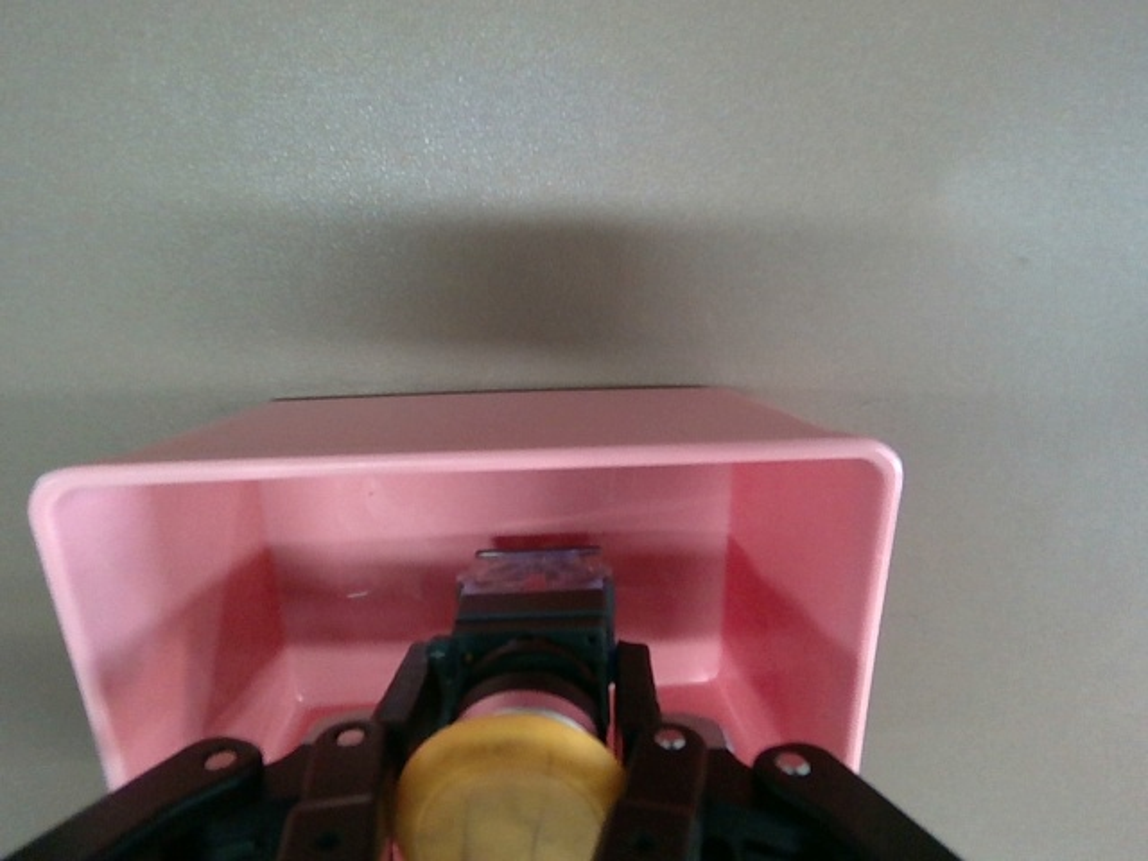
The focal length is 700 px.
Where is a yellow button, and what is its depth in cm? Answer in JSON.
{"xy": [512, 800], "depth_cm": 10.6}
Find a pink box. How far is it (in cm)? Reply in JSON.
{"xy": [790, 540], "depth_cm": 16.0}
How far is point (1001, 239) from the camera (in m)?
0.182
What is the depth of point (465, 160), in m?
0.165
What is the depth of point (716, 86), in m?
0.165
